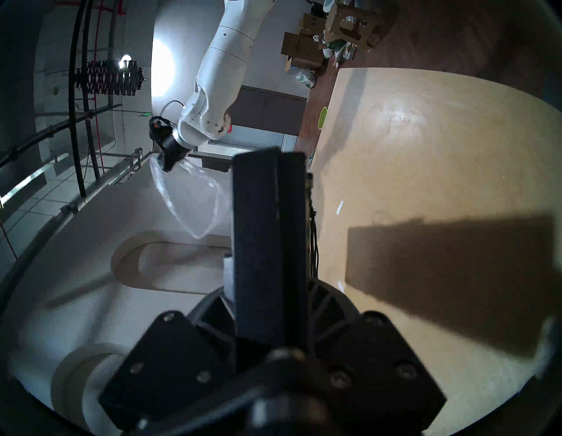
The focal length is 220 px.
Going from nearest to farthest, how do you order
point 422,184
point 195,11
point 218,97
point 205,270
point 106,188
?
point 422,184 → point 218,97 → point 205,270 → point 106,188 → point 195,11

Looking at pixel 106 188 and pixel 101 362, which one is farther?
pixel 106 188

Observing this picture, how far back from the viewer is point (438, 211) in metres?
0.285

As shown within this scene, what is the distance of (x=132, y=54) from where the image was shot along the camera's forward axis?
388.7 cm

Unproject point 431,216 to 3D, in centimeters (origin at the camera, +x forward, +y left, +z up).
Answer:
(29.7, -23.2, 0.0)

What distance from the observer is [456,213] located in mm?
255

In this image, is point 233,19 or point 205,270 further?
point 205,270

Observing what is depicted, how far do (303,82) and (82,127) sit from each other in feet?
15.839

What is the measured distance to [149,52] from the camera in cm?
387.7

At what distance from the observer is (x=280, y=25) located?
3.177m

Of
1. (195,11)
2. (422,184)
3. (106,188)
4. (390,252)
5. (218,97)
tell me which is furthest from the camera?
(195,11)

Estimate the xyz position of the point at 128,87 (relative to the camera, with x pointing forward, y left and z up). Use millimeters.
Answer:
(1622, 1302, 1130)

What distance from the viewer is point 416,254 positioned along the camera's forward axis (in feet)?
1.035

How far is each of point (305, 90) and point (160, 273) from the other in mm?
3853

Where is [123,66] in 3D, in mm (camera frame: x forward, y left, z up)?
(1528, 1324, 1296)

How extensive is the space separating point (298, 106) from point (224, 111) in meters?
4.049

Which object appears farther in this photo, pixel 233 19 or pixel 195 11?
pixel 195 11

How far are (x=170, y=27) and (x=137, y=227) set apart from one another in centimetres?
345.8

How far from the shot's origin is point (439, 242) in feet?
0.910

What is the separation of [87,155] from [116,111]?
168.6 cm

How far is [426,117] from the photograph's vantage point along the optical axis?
0.316m

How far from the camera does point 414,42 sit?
1.245 m

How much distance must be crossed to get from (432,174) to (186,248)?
2474 millimetres
